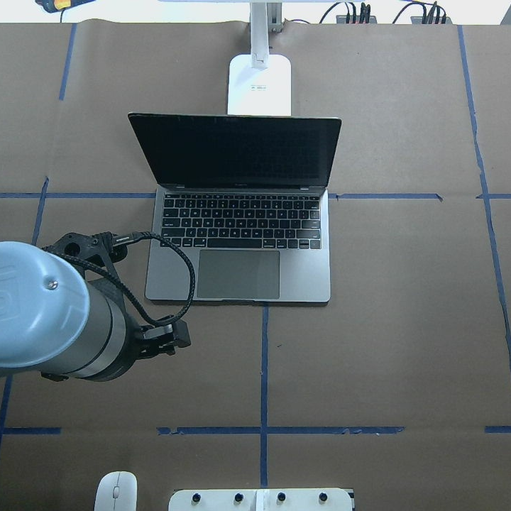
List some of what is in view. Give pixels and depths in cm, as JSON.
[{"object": "silver grey laptop", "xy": [241, 210], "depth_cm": 87.7}]
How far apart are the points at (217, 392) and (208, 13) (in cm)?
89.6
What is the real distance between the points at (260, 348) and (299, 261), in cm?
16.0
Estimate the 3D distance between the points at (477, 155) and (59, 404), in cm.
84.1
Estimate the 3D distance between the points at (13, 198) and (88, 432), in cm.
43.8
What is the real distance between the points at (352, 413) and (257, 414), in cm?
14.7
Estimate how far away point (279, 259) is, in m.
0.850
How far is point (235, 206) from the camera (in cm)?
88.4
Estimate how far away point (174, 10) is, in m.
1.193
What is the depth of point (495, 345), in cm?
80.3
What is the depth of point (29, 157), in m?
0.926
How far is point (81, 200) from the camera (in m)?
0.891
